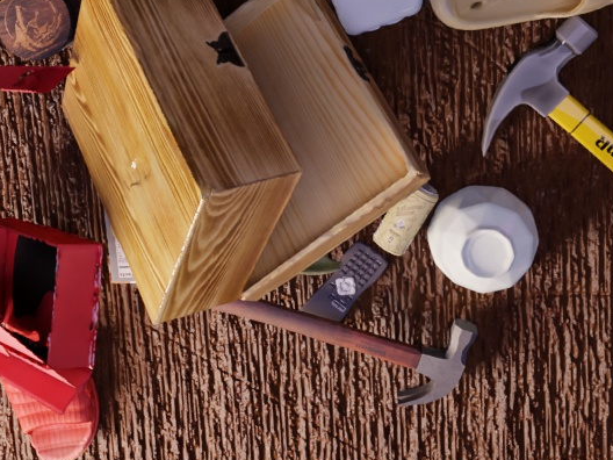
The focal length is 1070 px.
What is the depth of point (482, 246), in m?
1.10
